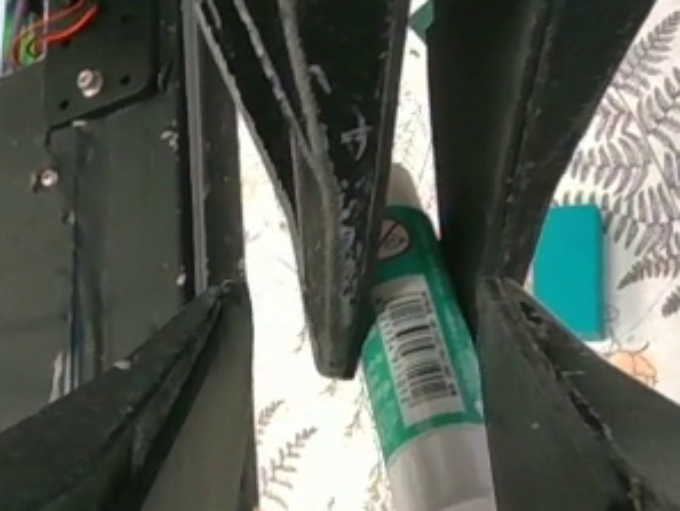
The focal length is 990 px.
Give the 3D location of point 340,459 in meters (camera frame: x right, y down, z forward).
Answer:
(0.000, 0.080, 0.398)

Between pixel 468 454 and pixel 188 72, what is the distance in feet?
1.281

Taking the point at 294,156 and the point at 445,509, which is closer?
the point at 445,509

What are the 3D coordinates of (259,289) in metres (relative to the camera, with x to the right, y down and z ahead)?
(-0.035, 0.015, 0.441)

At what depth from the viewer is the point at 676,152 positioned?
0.374 metres

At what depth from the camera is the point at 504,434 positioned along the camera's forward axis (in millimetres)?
124

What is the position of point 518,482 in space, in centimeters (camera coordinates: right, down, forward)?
(2.0, 2.5, 11.3)

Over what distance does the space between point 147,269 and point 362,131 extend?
343 mm

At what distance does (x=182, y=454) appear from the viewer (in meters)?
0.100

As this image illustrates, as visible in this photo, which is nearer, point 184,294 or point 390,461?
point 390,461

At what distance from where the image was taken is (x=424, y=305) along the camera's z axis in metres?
0.167

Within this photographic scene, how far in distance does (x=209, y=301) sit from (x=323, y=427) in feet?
0.918

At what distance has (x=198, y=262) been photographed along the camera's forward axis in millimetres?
462

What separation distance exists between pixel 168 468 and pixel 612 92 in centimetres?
33.7

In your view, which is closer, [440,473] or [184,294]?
[440,473]

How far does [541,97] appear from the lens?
0.145 meters

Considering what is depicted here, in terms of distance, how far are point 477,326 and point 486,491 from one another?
1.15 inches

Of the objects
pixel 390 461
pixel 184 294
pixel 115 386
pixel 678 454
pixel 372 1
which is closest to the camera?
pixel 678 454

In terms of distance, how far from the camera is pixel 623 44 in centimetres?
14.3

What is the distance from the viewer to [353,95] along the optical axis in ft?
0.455

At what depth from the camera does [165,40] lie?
51.5 cm

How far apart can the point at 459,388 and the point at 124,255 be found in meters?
0.347

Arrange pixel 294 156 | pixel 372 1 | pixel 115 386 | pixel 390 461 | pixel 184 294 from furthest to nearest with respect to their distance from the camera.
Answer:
pixel 184 294
pixel 294 156
pixel 390 461
pixel 372 1
pixel 115 386
